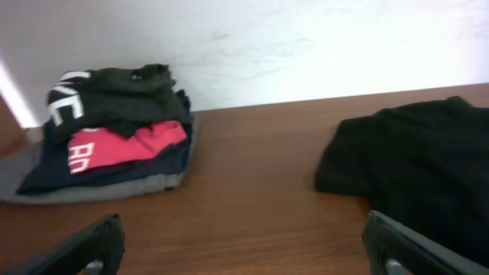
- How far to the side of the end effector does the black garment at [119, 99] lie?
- Something like 19.2 cm to the left.
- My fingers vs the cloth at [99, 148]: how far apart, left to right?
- I'd say 21.0 cm to the left.
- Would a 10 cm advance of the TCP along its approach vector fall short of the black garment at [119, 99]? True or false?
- true
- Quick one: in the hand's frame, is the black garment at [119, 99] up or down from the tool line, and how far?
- You'd move 4.1 cm down.
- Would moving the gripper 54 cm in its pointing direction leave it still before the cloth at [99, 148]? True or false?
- false
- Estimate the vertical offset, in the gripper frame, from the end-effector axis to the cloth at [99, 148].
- It's 9.8 cm down in the gripper's frame.
